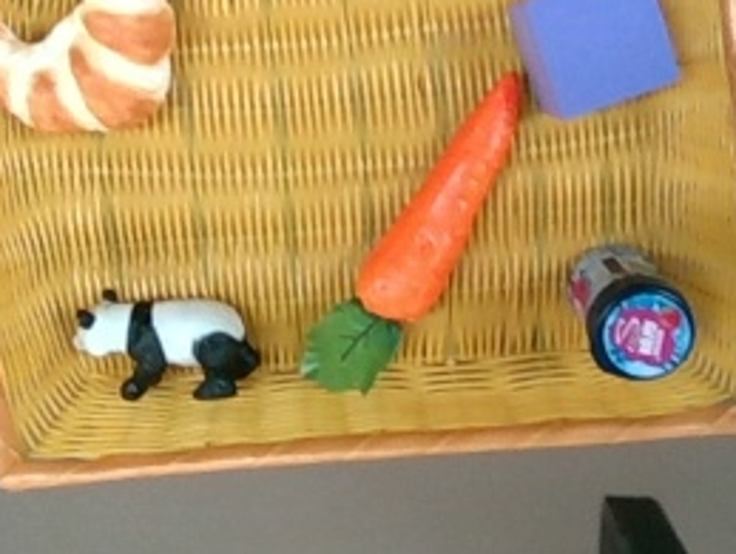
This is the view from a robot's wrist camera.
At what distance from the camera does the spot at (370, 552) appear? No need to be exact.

64 centimeters

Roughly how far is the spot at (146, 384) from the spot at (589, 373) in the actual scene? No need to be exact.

24 centimeters

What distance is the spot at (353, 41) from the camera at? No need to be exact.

58 centimeters

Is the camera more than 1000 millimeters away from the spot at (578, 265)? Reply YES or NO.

NO

